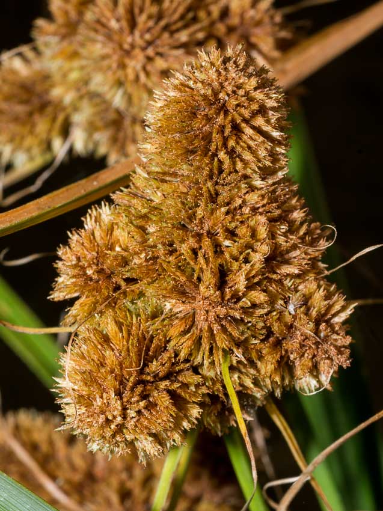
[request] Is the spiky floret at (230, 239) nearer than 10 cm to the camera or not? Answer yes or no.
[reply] yes
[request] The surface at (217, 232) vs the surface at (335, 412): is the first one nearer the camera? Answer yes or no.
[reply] yes
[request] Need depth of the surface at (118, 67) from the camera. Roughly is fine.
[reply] 9 cm
